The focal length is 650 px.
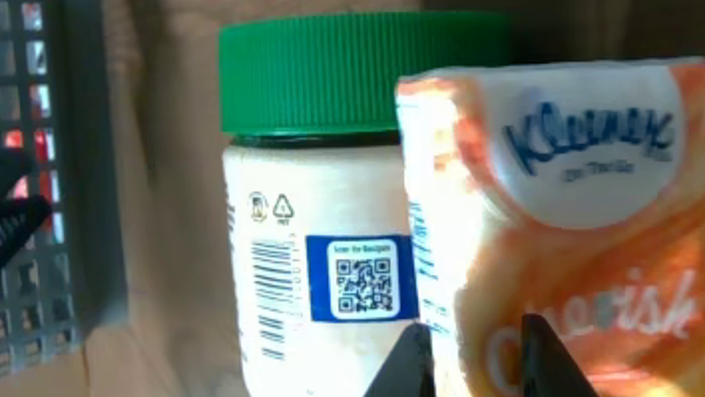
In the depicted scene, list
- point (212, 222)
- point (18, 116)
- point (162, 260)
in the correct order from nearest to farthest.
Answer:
1. point (212, 222)
2. point (162, 260)
3. point (18, 116)

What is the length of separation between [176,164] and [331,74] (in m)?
0.34

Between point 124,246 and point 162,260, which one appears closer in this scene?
point 162,260

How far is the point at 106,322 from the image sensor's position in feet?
2.18

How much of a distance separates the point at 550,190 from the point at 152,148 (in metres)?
0.44

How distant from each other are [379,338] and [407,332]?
1.43 inches

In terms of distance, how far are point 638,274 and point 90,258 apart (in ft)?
2.00

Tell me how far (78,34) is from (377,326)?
557mm

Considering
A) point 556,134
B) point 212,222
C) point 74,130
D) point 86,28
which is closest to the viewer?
point 556,134

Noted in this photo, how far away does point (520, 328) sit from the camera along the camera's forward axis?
9.0 cm

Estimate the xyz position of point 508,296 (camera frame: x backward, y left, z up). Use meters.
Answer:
(-0.088, -0.022, -0.013)

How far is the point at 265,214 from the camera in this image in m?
0.13

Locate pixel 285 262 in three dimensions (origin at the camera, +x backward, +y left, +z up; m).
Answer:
(-0.128, 0.012, -0.012)

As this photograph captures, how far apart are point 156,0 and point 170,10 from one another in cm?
3.6

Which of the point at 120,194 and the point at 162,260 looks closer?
the point at 162,260

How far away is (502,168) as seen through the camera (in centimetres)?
8.6

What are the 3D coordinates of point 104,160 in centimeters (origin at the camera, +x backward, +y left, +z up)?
(-62.6, 21.9, 3.6)

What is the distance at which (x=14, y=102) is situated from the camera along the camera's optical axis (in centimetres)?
56.0

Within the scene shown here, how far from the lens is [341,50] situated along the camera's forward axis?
0.12 metres

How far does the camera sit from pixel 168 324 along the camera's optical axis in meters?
0.52

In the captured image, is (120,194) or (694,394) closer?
(694,394)

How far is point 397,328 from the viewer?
124 mm

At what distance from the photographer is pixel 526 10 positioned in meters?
0.15
